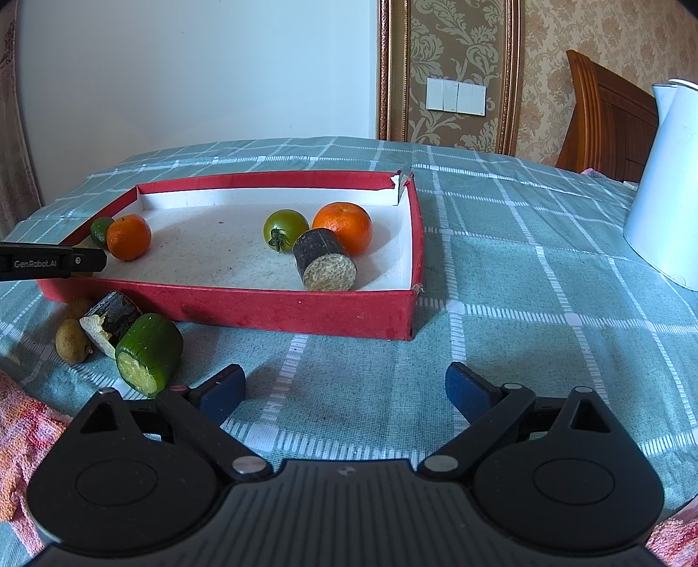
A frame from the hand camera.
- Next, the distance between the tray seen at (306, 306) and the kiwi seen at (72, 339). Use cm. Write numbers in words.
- fifteen centimetres
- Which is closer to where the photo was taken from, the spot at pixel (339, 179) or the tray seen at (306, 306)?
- the tray seen at (306, 306)
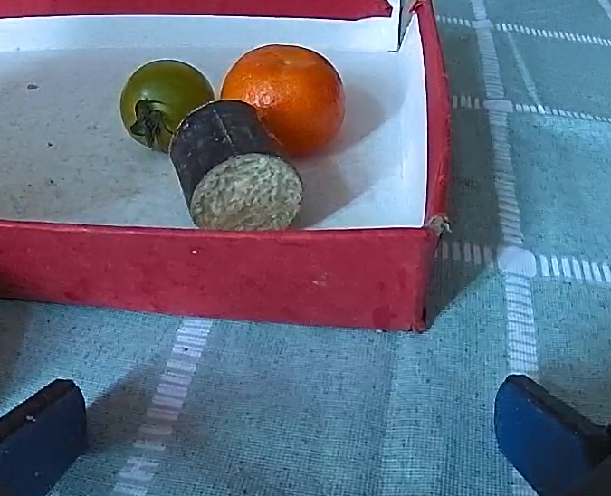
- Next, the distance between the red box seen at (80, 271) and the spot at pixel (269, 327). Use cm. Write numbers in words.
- five centimetres
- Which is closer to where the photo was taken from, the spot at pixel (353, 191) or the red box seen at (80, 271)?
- the red box seen at (80, 271)
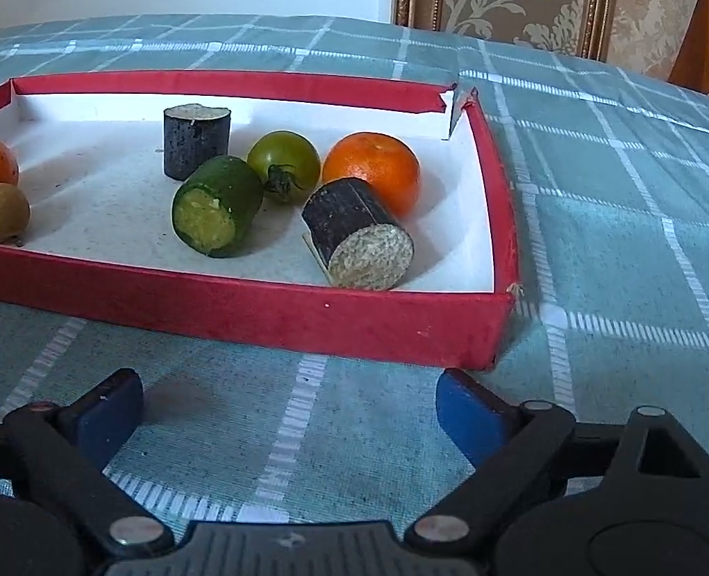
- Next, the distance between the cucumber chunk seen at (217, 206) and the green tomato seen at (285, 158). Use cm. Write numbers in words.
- five centimetres
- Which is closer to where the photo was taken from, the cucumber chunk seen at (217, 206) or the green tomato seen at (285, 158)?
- the cucumber chunk
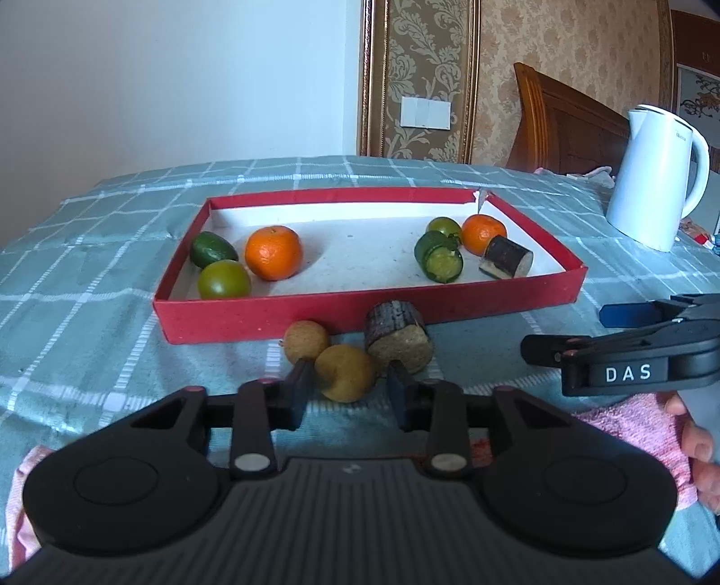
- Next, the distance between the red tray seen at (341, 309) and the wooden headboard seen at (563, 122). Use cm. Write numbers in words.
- one hundred thirty-six centimetres
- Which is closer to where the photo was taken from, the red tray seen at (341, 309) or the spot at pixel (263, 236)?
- the red tray seen at (341, 309)
